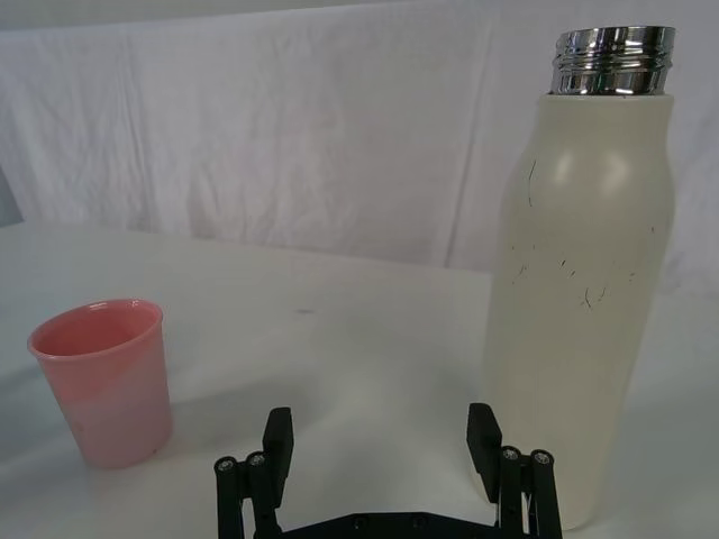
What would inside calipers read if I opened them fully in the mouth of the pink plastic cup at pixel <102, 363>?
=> 6.1 cm
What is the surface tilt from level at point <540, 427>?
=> 90°
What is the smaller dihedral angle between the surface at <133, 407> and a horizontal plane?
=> 85°
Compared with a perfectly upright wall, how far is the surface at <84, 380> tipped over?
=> 9°
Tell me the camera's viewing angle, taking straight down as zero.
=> 68°
